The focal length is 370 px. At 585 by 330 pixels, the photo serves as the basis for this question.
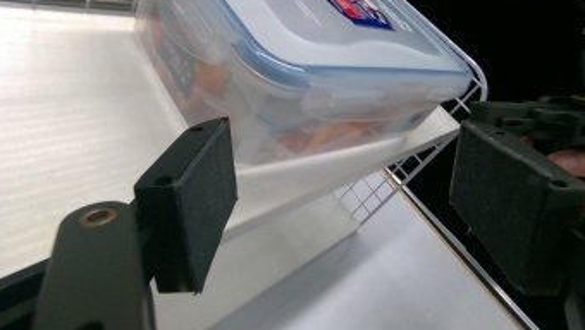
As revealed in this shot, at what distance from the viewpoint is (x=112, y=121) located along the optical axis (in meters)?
0.17

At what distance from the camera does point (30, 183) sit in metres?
0.14

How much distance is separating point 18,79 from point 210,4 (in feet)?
0.30

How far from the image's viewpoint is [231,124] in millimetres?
170

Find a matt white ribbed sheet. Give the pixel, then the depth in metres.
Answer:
(50, 103), 0.166 metres

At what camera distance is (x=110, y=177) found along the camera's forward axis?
0.16m

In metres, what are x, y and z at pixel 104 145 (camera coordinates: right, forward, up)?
(-0.079, 0.163, 0.009)

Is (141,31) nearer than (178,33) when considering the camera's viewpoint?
No

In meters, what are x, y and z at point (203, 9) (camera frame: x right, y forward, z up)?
(-0.036, 0.154, 0.064)

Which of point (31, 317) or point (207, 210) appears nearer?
point (31, 317)

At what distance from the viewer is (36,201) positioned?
0.449ft

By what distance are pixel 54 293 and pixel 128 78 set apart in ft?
0.52

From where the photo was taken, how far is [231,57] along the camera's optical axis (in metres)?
0.15

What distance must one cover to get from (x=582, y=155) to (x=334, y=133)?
0.616ft

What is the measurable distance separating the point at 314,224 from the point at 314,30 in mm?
313

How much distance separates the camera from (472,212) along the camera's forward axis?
9.8cm

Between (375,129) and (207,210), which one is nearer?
(207,210)

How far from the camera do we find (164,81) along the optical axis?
199mm
